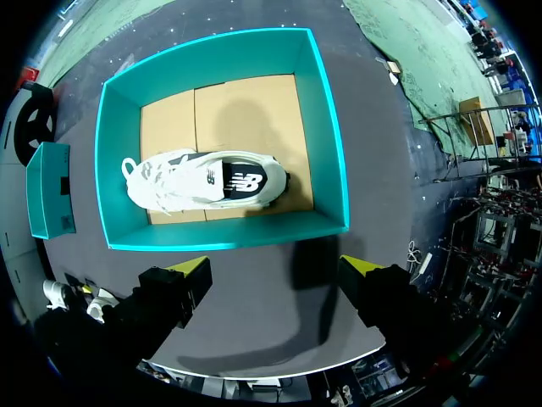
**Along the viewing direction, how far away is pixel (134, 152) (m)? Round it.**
0.29 m

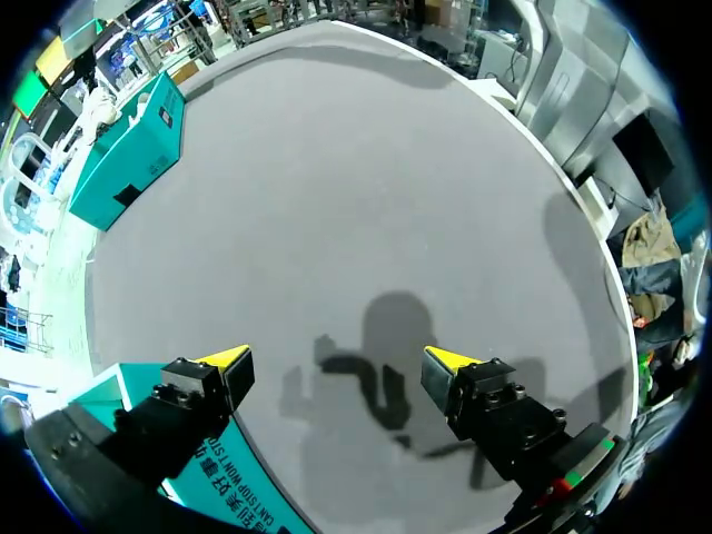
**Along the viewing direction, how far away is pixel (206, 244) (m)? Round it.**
0.29 m

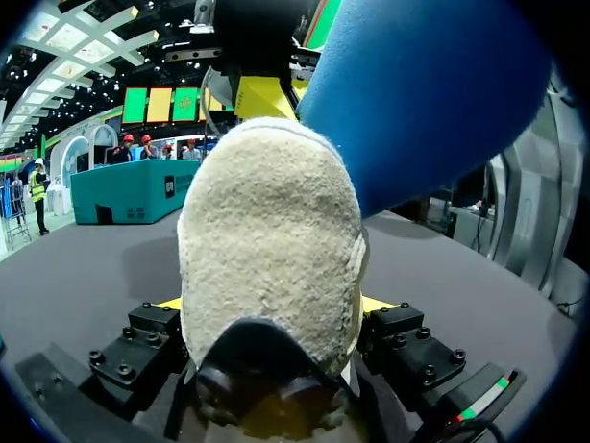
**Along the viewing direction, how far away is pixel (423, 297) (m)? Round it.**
0.16 m

